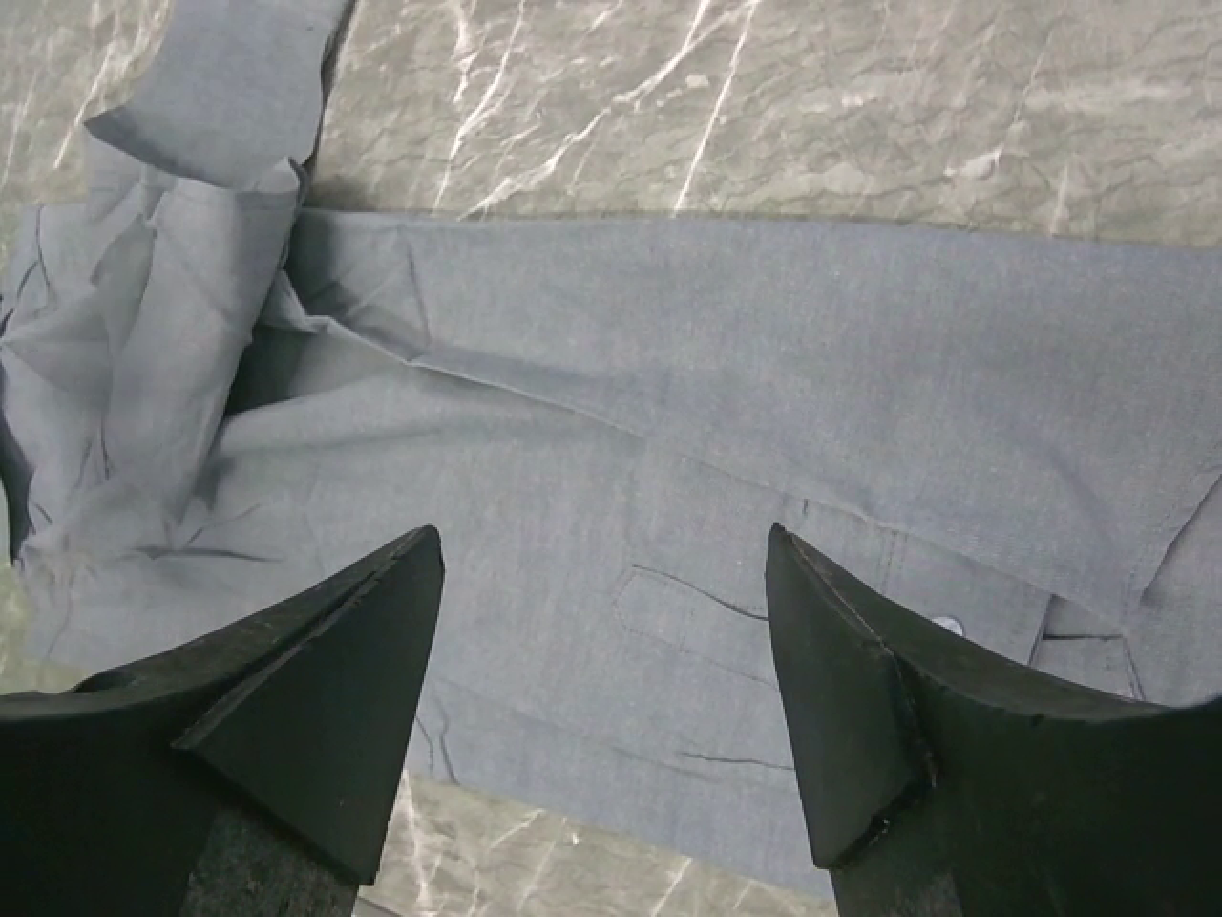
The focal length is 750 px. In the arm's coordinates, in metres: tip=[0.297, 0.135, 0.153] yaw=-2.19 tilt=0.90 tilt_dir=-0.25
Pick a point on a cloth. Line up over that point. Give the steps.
Cloth: at (256, 386)
Spot straight below the gripper: (774, 486)
Offset right in the image ≈ -0.250 m
Offset up in the image ≈ 0.040 m
Image right, in the arm's axes = (cos(yaw), sin(yaw)) = (cos(-2.19), sin(-2.19)) = (-0.580, -0.814)
Image up, in the arm's axes = (-sin(yaw), cos(yaw)) = (0.814, -0.580)
Move = offset right * image right + offset up * image up = -0.250 * (-0.580, -0.814) + 0.040 * (0.814, -0.580) = (0.178, 0.180) m
New position = tip + move = (0.297, 0.135) + (0.178, 0.180) = (0.475, 0.315) m
Length of the move = sqrt(0.178^2 + 0.180^2) = 0.253 m
Lined up to begin with (within 0.02 m)? 0.253 >= 0.02, so no
